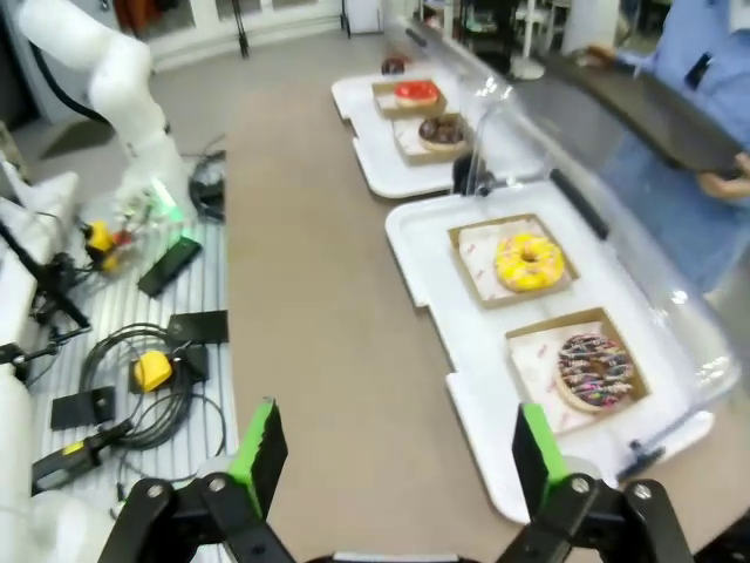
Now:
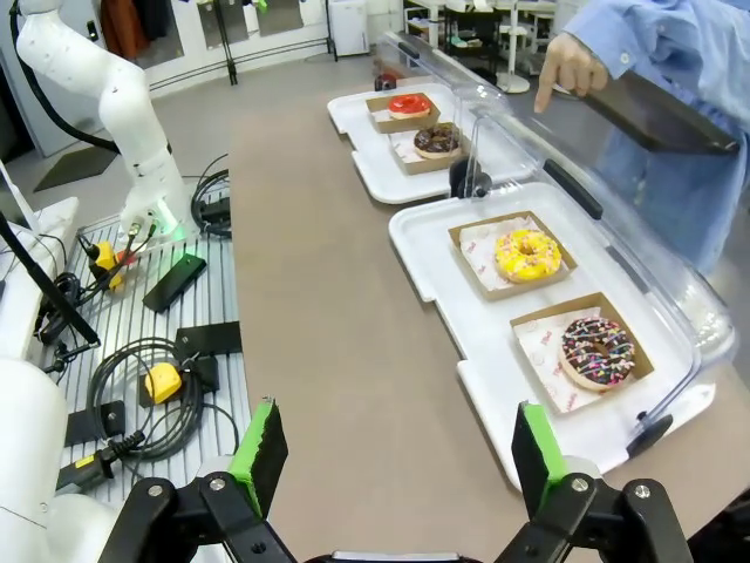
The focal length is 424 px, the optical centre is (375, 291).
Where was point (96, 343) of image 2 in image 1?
[88, 328]
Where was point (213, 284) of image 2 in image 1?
[208, 269]
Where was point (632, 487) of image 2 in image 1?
on the gripper
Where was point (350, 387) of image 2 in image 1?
[336, 393]
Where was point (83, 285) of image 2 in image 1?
[80, 266]
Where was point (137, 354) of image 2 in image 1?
[129, 340]
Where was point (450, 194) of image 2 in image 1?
[452, 190]
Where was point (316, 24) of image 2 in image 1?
[331, 1]
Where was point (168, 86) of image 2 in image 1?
[178, 57]
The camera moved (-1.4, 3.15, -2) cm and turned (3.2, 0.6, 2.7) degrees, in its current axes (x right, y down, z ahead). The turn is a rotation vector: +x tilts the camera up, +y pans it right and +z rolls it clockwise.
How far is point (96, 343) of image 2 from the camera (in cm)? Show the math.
In image 1: (88, 328)
Lens distortion: too large to triangulate
Depth ≈ 62.5 cm
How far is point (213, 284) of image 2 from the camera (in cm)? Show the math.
In image 1: (208, 269)
Lens distortion: too large to triangulate
Depth ≈ 81.7 cm
